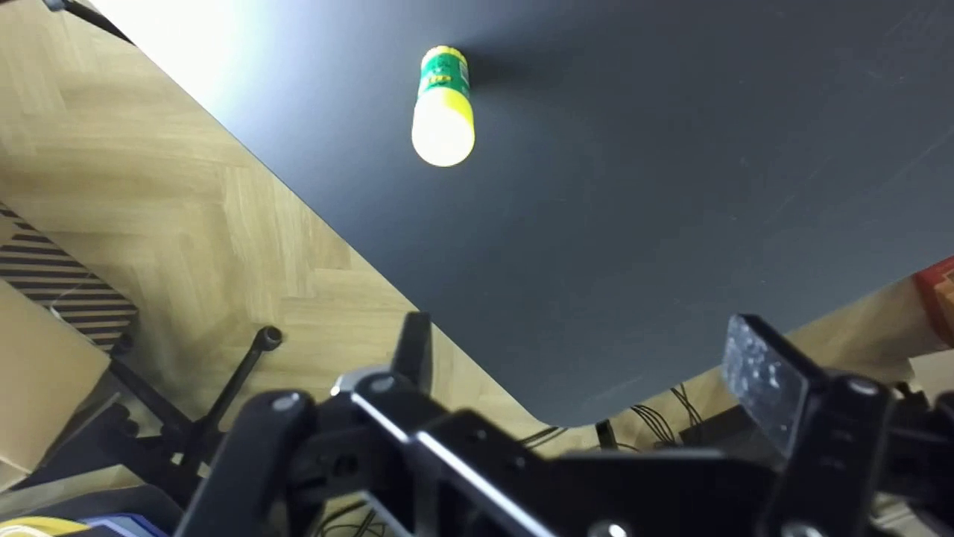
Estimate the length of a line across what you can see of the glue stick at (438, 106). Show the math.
Physical span ≈ 2.8 cm
Edges: (415, 106), (471, 106)
Span in pixels = 471 - 415 = 56 px
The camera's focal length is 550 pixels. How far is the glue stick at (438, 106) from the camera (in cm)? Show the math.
Depth = focal length * physical span / span in pixels = 550 * 2.8 / 56 = 27.5 cm
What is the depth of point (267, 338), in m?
1.43
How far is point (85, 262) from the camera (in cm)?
131.7
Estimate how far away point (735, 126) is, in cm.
39.5
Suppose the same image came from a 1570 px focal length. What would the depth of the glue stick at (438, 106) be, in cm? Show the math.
Depth = focal length * physical span / span in pixels = 1570 * 2.8 / 56 = 78.5 cm
